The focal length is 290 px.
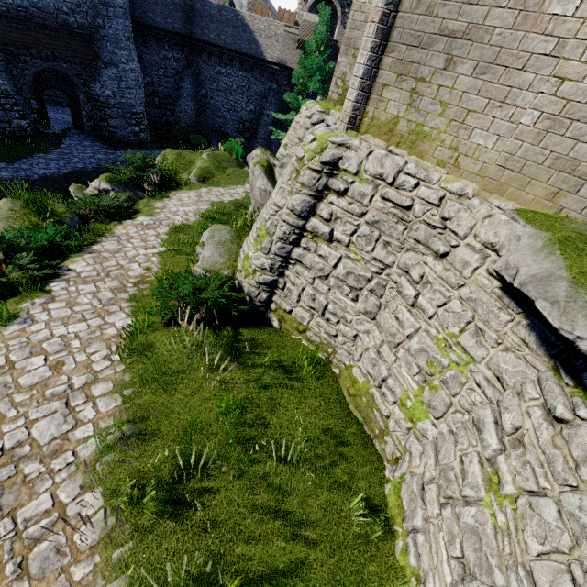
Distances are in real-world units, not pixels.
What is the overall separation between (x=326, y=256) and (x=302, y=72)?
840 inches

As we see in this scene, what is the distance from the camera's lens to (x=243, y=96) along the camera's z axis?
27.2 m

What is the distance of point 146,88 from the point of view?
26.5 meters

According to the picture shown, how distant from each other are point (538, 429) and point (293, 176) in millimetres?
5610

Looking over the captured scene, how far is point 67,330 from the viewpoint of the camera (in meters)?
6.00

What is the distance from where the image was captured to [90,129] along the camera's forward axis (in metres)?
23.7

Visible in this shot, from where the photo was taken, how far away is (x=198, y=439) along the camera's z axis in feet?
15.9

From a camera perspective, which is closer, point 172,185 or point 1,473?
point 1,473

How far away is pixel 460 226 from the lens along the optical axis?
4.59 meters

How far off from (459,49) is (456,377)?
4909 mm

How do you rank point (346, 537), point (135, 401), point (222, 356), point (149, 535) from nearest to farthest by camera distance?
point (149, 535)
point (346, 537)
point (135, 401)
point (222, 356)

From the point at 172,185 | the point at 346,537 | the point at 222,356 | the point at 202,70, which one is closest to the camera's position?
the point at 346,537

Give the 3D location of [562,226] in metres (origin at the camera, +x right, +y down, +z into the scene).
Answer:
(3.43, -0.86, 3.74)

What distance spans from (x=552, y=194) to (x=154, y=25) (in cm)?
3198

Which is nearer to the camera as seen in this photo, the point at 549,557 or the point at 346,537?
the point at 549,557

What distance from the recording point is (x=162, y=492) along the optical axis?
4211 mm

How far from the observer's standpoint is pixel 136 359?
5.73 meters

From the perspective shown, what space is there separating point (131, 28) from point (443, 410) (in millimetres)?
31320

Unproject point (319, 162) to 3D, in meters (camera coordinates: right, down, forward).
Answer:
(0.51, -2.57, 5.78)

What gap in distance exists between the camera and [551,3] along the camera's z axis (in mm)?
3635

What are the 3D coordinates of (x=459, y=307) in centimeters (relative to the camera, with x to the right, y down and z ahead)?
(251, 21, 443)

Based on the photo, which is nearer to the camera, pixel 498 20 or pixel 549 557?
pixel 549 557

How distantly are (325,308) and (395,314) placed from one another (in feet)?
5.25
